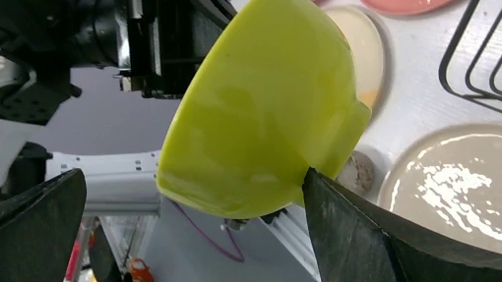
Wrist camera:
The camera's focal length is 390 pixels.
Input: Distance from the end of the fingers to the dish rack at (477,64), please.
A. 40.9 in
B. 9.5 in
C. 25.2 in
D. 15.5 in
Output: D. 15.5 in
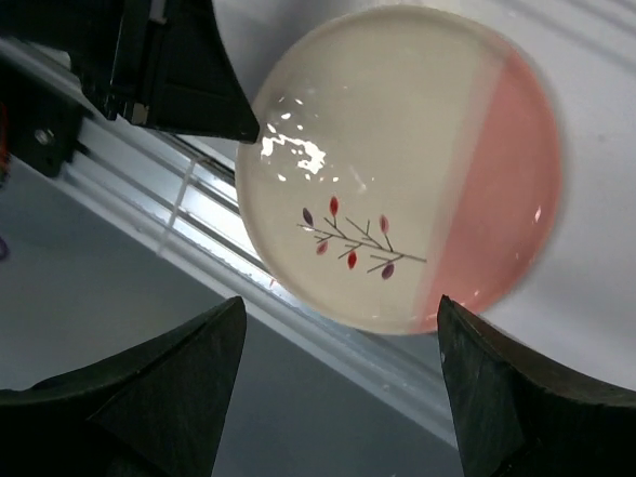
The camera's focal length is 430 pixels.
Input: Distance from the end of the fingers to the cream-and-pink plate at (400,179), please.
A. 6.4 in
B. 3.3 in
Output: A. 6.4 in
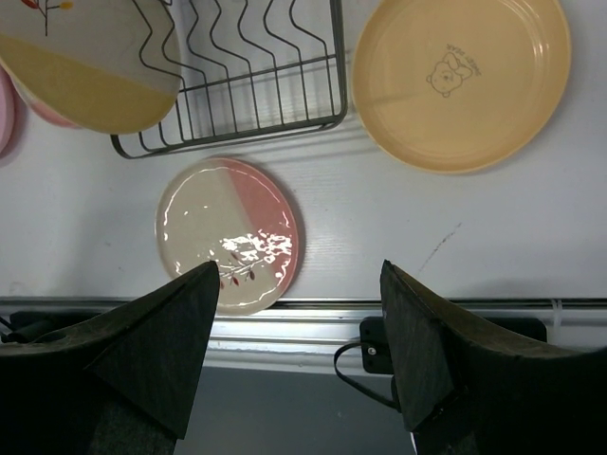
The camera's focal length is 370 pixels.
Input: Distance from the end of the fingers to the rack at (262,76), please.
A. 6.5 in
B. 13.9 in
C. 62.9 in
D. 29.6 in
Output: B. 13.9 in
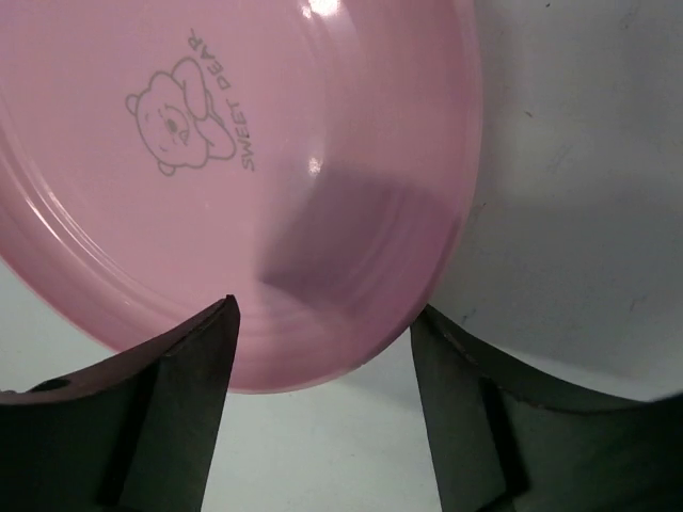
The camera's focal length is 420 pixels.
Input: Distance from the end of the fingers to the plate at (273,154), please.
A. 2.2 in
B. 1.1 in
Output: A. 2.2 in
